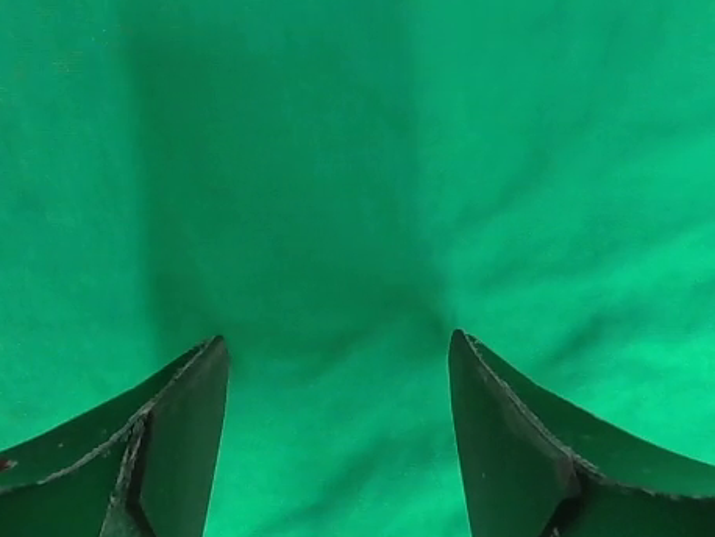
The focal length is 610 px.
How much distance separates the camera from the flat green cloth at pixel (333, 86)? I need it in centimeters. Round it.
13 cm.
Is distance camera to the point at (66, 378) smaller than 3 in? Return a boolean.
False
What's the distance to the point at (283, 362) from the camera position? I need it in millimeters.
151 mm.
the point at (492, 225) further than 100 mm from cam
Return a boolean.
True
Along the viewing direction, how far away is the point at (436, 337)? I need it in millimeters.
152 mm.
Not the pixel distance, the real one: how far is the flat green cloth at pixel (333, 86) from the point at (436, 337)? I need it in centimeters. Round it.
6 cm.
